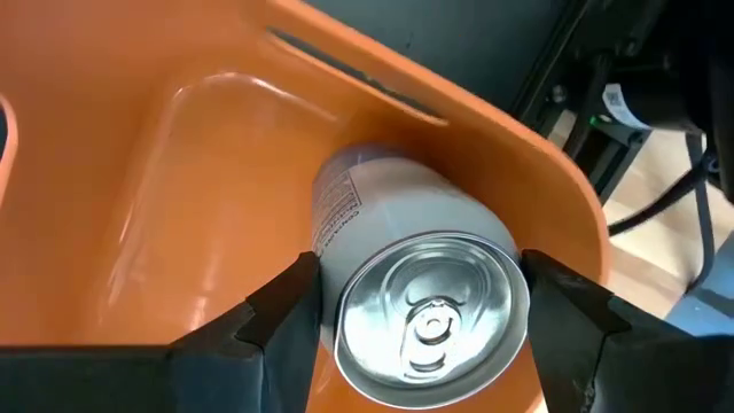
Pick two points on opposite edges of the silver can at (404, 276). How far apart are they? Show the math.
True size ~ 4.8 cm
Endpoints: (323, 284), (516, 265)
Size in pixels = sqrt((516 - 323)**2 + (284 - 265)**2) = 194 px
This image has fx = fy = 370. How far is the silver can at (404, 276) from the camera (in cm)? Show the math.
Distance from the camera = focal length * true size / size in pixels = 370 * 4.8 / 194 = 9.2 cm
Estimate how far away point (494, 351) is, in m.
0.102
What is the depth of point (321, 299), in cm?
9.7
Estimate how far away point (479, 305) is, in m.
0.097
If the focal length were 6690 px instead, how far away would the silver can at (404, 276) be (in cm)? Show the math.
Distance from the camera = focal length * true size / size in pixels = 6690 * 4.8 / 194 = 165.5 cm
